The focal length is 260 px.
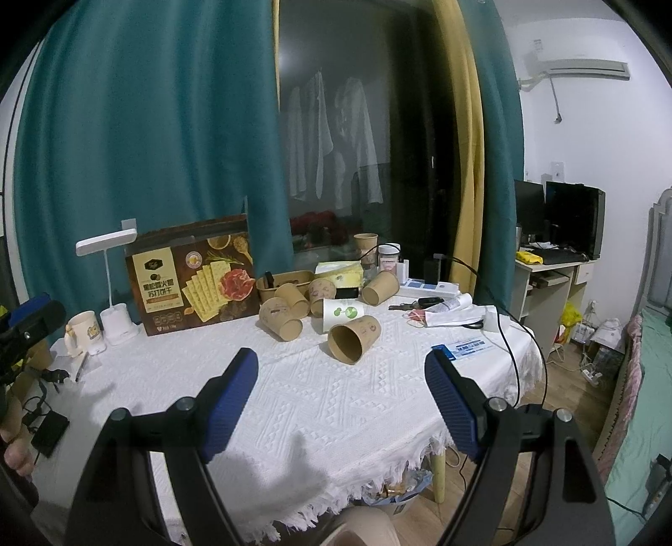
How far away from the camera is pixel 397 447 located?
0.270m

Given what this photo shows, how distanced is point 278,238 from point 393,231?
2.765ft

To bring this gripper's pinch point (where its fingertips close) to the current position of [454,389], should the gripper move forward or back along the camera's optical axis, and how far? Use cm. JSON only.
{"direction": "back", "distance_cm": 4.8}

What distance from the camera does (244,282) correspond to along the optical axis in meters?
0.607

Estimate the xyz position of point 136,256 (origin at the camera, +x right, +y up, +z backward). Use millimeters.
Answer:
(-482, 57, -468)

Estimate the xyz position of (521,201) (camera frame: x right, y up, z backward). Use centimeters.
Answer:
(105.7, 46.2, -117.5)

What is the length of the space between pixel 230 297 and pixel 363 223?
91.0cm

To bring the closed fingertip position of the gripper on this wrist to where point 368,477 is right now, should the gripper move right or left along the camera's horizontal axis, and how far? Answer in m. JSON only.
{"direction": "right", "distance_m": 0.036}

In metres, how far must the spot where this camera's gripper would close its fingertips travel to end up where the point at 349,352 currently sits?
0.342

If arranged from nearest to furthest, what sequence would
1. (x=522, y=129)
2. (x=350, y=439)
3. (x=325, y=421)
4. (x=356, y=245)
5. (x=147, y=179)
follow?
(x=350, y=439), (x=325, y=421), (x=147, y=179), (x=356, y=245), (x=522, y=129)

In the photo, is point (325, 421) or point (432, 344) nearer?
point (325, 421)

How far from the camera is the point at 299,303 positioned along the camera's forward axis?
0.592 m

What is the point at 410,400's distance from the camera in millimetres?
339

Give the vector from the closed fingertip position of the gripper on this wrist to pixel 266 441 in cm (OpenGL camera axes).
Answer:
(-9.8, -17.4, -15.2)

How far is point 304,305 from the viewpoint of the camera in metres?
0.602

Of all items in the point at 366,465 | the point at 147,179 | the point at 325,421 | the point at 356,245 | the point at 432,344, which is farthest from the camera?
the point at 356,245

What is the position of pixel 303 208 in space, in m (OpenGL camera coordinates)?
(-0.159, 0.318, -1.092)

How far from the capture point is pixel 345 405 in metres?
0.343

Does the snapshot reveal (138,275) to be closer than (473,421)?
No

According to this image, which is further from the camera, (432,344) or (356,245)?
(356,245)

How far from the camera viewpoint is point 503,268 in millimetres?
932

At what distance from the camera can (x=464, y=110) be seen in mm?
784

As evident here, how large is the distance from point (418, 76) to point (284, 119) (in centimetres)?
70.1

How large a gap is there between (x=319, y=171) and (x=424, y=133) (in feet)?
1.769

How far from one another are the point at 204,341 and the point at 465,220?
1008 mm

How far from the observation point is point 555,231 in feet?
4.023

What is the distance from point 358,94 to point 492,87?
67.1cm
